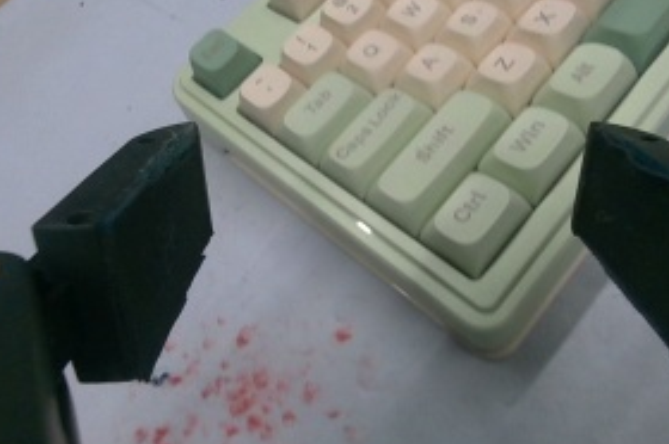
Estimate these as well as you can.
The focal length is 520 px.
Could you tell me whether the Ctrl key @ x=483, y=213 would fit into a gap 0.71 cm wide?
nope
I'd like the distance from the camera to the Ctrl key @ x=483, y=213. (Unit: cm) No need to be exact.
12 cm
